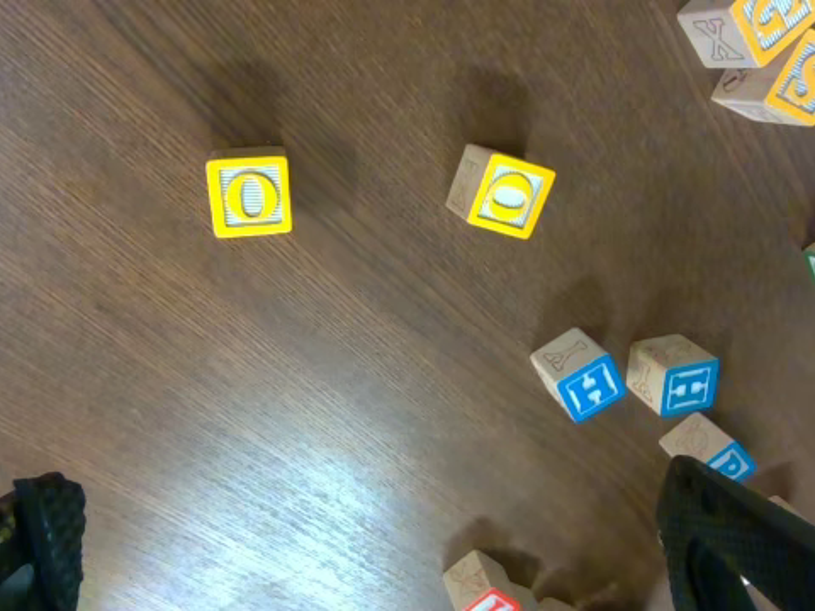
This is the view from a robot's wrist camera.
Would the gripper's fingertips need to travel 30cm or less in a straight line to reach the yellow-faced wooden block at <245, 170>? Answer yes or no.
yes
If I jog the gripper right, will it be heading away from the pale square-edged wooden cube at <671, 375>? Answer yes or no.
no
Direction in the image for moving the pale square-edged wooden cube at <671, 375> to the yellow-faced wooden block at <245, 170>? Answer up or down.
up
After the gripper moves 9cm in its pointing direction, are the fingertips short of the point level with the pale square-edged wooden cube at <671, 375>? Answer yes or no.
yes
